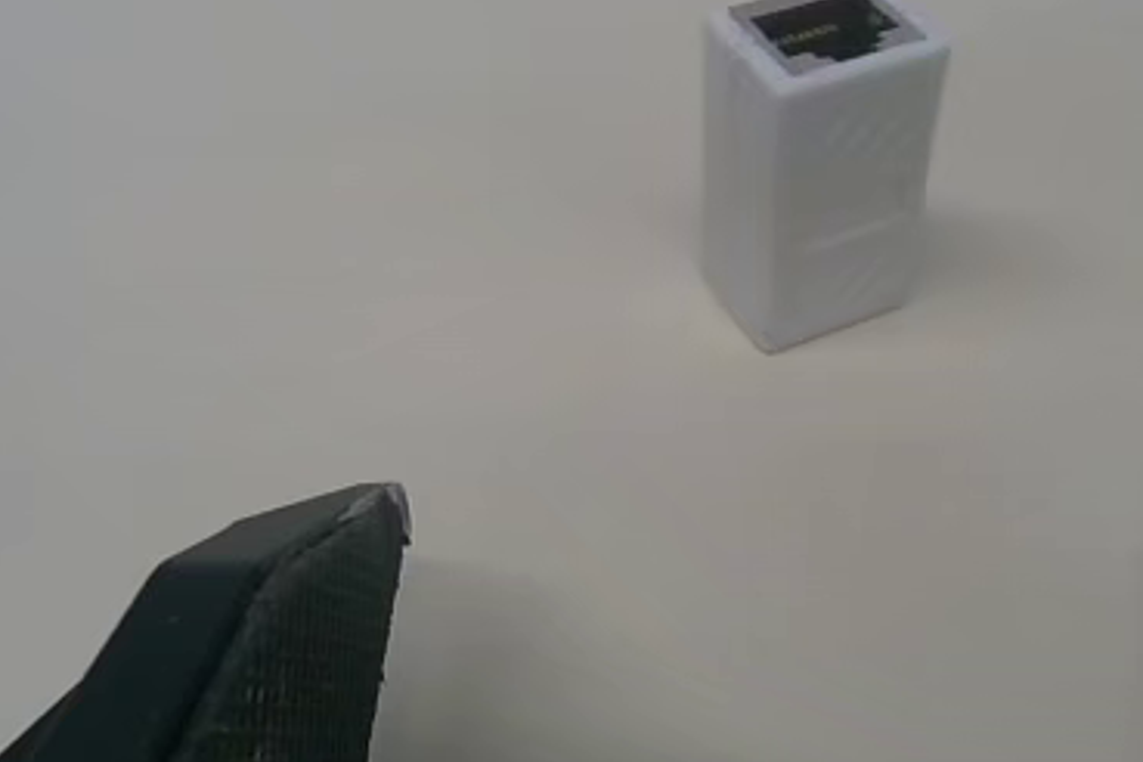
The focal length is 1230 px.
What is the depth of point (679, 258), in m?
0.137
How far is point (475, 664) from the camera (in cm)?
10.4
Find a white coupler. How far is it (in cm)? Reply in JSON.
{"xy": [816, 171], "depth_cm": 11.7}
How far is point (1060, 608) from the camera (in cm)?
10.7
